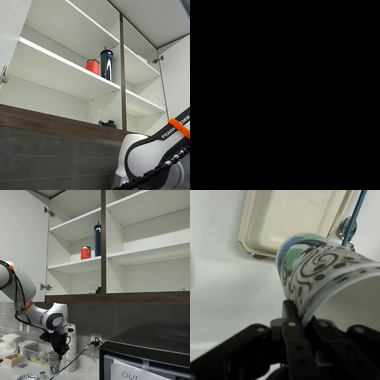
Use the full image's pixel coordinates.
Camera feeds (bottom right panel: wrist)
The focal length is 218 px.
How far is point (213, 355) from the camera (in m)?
0.10
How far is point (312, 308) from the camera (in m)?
0.13
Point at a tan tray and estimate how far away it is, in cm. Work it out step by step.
Pixel: (291, 211)
Endpoints: (241, 221), (335, 221)
Apparent size = 335 - 241 = 94 px
Physical size ≈ 14.6 cm
Depth = focal length × physical size / apparent size = 218 × 14.6 / 94 = 33.9 cm
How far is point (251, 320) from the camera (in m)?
0.50
